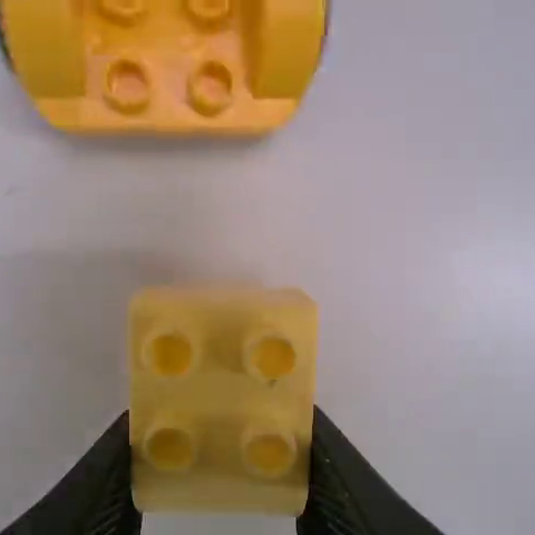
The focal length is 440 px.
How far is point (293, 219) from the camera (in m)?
0.112
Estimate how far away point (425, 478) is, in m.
0.127
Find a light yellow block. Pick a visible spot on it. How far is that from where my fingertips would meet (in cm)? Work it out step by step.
Where the fingertips would meet: pixel (221, 429), depth ≈ 9.5 cm
Light yellow block: pixel (223, 359), depth ≈ 7.4 cm
Ahead = object depth − fingertip depth = 7.4 − 9.5 = -2.1 cm
Right of the fingertips ≈ 0.0 cm
Down from the fingertips ≈ -2.0 cm
Distance = √(ahead² + right² + down²) = √((-2.1)² + 0.0² + (-2.0)²) = 2.9 cm
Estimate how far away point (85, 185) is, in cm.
10.4
